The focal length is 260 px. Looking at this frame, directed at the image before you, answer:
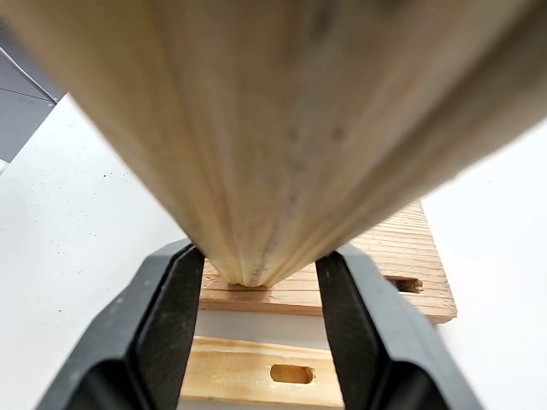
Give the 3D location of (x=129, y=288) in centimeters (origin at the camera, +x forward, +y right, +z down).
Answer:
(6.5, -3.5, 1.7)

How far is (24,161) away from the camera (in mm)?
213

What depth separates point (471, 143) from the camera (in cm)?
4.2

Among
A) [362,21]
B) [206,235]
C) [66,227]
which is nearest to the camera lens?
[362,21]

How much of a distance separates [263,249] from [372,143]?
0.129ft

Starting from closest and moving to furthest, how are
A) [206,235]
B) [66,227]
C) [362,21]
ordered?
[362,21]
[206,235]
[66,227]

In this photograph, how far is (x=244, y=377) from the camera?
0.438 feet

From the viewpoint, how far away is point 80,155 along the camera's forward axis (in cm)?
22.5

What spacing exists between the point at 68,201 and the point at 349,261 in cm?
22.2

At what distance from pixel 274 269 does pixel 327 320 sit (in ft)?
0.077

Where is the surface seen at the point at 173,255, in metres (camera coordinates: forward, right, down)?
(0.075, -0.028, 0.011)

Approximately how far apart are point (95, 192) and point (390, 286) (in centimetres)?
22.5

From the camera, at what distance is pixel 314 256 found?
0.080 meters

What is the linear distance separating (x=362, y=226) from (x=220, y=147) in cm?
4.0

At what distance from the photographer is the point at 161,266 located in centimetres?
7.1

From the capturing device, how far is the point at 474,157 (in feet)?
0.150

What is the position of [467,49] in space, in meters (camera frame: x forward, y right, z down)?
(0.032, 0.025, -0.021)

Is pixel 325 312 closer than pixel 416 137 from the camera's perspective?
No

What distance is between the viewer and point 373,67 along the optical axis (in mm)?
33

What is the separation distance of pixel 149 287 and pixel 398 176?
6.2cm

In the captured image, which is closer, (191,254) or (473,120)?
(473,120)

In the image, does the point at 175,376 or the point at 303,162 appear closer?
the point at 303,162

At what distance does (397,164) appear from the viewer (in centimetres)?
4.7
